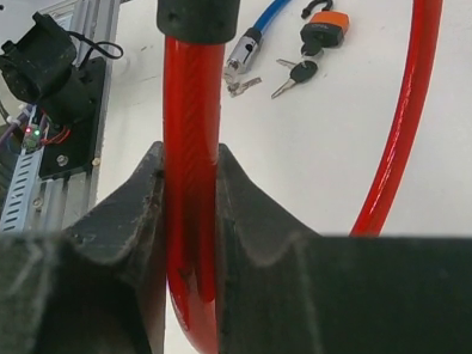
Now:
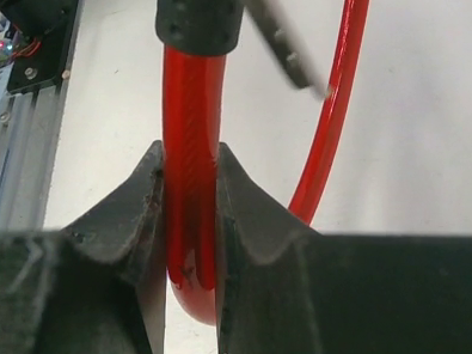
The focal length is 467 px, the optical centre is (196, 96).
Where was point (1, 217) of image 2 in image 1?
hidden
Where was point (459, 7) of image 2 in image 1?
[453, 107]
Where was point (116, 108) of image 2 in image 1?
hidden
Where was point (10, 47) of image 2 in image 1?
[37, 132]
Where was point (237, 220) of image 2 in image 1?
on the gripper
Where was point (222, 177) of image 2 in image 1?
on the gripper
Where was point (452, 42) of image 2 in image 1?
[450, 139]
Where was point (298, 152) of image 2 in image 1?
hidden
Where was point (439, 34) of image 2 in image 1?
[438, 131]
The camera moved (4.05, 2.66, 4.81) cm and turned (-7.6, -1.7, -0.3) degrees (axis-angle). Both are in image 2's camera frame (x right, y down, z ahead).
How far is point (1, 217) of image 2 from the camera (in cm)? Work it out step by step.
In image 1: hidden, so can't triangulate
Estimated depth ≈ 42.3 cm
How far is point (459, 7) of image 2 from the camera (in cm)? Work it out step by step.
In image 1: (453, 107)
Lens distortion: small
With the camera's turn undone = (453, 107) rotated by (7.6, 1.7, 0.3) degrees = (473, 46)
Disparity in y = 46 - 7 = 39 px
Pixels from centre = 46 - 96 = -50 px
Depth = (focal length * move down - pixels from centre * move ahead) / disparity = (467 * 2.66 - (-50) * 4.81) / 39 = (1242.22 - (-240.5)) / 39 = 1482.72 / 39 = 38.0 cm
